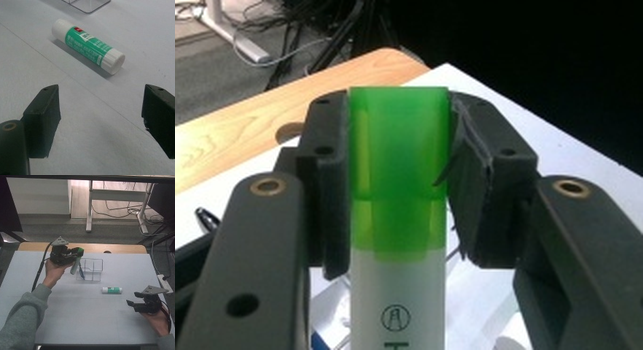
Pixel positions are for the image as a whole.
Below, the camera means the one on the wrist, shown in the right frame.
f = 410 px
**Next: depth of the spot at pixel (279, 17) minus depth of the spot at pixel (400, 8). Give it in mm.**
404 millimeters farther.

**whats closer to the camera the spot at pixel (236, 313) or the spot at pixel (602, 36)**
Closer: the spot at pixel (236, 313)

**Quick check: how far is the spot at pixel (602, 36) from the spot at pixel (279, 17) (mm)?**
They're about 1354 millimeters apart.

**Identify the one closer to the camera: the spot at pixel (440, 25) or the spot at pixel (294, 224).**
The spot at pixel (294, 224) is closer to the camera.

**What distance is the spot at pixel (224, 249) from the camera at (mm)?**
Roughly 59 millimeters from the viewpoint.

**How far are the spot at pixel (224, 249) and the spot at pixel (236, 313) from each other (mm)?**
approx 11 millimeters

